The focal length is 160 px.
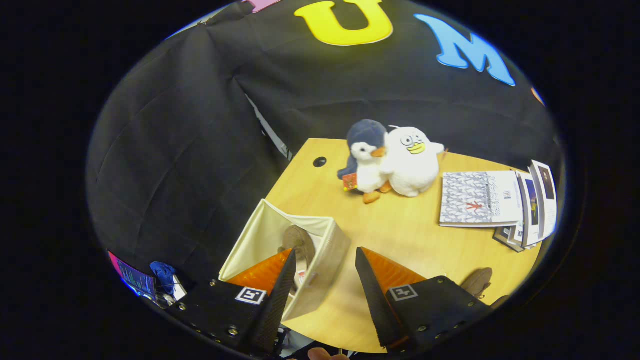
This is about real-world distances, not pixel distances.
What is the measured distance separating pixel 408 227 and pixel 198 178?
89.9 centimetres

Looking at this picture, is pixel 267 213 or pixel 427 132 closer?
pixel 267 213

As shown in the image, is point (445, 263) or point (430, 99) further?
point (430, 99)

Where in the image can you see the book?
(479, 204)

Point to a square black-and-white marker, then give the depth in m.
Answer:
(250,295), 0.062 m

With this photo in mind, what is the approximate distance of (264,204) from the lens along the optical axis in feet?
1.179

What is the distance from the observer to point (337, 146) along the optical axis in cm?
66.2

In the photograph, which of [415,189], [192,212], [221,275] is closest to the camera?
[221,275]

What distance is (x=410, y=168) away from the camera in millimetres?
335

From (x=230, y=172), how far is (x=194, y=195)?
0.823ft

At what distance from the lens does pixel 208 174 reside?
681mm

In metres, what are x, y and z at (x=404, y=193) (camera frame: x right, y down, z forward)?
(0.211, 0.020, 0.400)

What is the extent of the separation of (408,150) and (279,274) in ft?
1.177

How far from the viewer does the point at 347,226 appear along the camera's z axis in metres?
0.430

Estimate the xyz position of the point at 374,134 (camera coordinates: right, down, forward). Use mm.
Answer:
(101, -123, 311)

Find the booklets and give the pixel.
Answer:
(538, 200)

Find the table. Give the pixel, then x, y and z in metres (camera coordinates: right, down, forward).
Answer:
[400, 235], at (0.189, 0.139, 0.364)

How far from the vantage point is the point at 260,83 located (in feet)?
1.962

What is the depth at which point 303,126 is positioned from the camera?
0.752 m

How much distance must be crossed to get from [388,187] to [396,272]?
37.0cm

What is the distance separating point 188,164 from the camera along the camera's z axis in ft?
1.886
